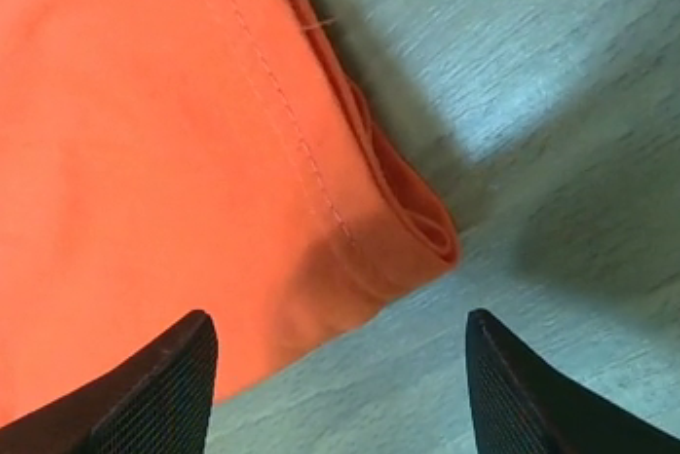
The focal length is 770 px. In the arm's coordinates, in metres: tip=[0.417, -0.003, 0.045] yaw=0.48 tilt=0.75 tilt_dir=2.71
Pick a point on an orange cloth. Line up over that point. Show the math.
Orange cloth: at (53, 115)
Where the gripper would land: (379, 299)
Gap right in the picture ≈ -0.108 m
Gap up in the picture ≈ 0.030 m
Picture right, in the arm's axes = (cos(yaw), sin(yaw)) = (cos(0.48), sin(0.48)) = (0.887, 0.462)
Picture up, in the arm's axes = (-sin(yaw), cos(yaw)) = (-0.462, 0.887)
Move = gap right × picture right + gap up × picture up = -0.108 × (0.887, 0.462) + 0.030 × (-0.462, 0.887) = (-0.110, -0.023) m
Target = tip + move = (0.417, -0.003) + (-0.110, -0.023) = (0.307, -0.026) m
Distance to move = √((-0.110)² + (-0.023)²) = 0.112 m
Lined up before the move (within 0.02 m)? 0.112 ≥ 0.02, so no
